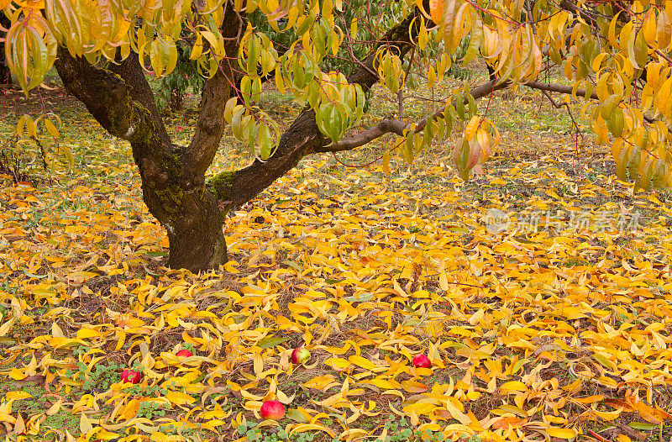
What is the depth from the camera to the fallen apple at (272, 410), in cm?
183.7
